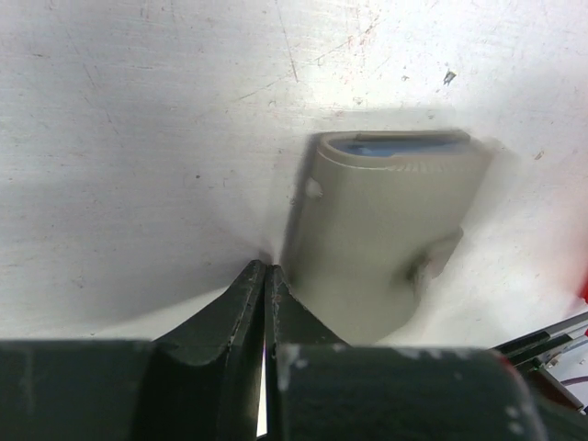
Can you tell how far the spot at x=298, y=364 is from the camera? roughly 32 mm
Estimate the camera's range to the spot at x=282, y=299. roughly 103 mm
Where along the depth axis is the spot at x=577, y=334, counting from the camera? roughly 512 mm
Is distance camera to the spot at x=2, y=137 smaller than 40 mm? no
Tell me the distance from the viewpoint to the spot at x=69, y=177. roughly 97 mm
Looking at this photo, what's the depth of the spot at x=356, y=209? roughly 131 mm
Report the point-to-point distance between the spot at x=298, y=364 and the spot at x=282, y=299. roughly 72 mm
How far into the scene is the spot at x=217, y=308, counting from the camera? roughly 96 mm
